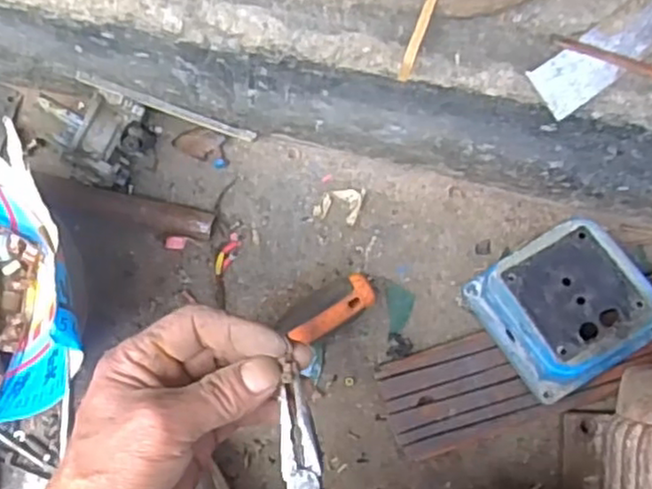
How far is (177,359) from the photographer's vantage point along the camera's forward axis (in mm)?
344

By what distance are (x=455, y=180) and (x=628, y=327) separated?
164 mm

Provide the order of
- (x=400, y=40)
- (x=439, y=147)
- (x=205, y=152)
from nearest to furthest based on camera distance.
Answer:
(x=400, y=40) → (x=439, y=147) → (x=205, y=152)

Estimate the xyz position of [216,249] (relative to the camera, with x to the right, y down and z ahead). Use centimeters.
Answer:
(-8.3, 0.5, 51.9)

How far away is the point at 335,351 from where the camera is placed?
0.519 m

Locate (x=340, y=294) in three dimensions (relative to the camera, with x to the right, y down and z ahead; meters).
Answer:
(0.009, 0.037, 0.491)

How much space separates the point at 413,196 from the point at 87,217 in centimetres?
24.7

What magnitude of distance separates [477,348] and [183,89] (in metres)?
0.279

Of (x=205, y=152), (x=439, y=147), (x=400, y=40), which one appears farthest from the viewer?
(x=205, y=152)

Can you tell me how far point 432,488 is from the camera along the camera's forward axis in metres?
0.513

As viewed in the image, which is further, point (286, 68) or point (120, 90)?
point (120, 90)

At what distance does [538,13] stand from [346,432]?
0.310 m

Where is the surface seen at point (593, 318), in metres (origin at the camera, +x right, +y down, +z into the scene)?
(0.178, 0.051, 0.468)

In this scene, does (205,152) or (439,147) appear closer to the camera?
(439,147)

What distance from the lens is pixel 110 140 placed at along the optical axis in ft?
1.588

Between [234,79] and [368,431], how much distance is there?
27.1cm

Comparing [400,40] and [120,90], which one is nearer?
[400,40]

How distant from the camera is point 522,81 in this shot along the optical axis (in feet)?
1.209

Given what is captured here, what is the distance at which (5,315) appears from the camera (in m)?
0.475

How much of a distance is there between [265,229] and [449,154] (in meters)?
0.147

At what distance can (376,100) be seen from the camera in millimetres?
413

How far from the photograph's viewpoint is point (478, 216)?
54.0 centimetres

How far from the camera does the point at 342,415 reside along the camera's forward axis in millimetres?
512
